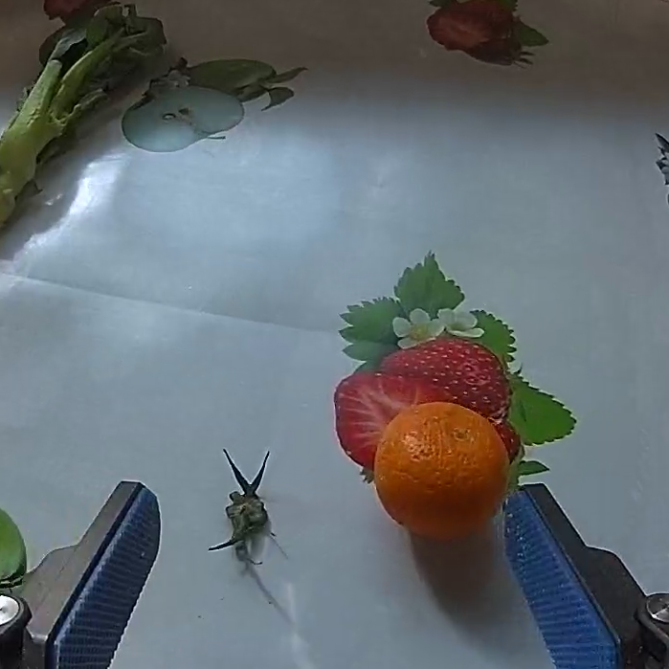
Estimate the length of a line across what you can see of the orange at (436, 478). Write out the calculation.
Actual size ~ 3.3 cm
Endpoints: (411, 530), (470, 410)
Size in pixels = sqrt((470 - 411)**2 + (530 - 410)**2) = 134 px
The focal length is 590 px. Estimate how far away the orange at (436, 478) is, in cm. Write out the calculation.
Distance from the camera = focal length * actual size / size in pixels = 590 * 3.3 / 134 = 14.5 cm
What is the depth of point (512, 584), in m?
0.143
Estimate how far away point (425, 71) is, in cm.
29.4
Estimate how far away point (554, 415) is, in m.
0.174
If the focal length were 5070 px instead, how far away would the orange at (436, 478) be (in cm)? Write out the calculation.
Distance from the camera = focal length * actual size / size in pixels = 5070 * 3.3 / 134 = 124.9 cm
